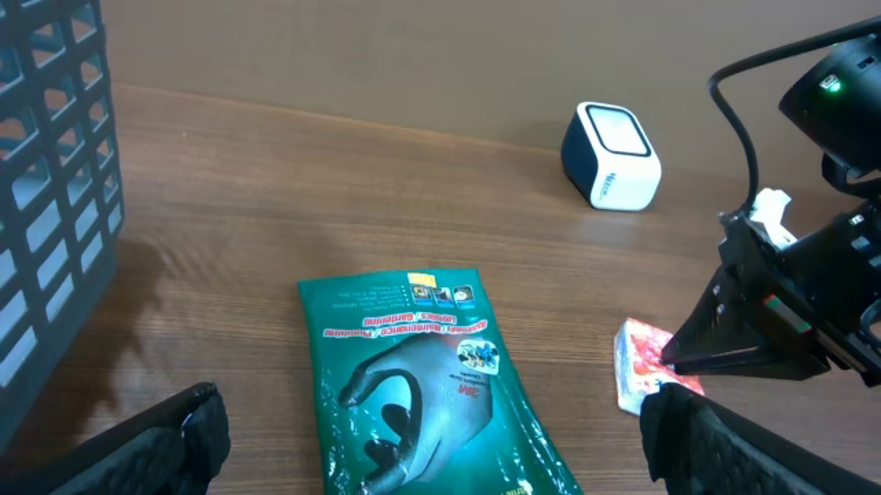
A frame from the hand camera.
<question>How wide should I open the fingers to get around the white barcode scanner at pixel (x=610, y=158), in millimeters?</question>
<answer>Around 116 millimeters across.</answer>
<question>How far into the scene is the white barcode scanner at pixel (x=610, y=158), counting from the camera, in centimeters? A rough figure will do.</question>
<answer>Roughly 50 centimeters from the viewpoint.</answer>
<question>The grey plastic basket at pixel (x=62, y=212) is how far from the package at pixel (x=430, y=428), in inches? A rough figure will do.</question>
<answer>Looks like 9 inches.</answer>
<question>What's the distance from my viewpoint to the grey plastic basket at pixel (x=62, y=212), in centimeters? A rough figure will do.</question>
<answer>Its depth is about 23 centimeters.</answer>
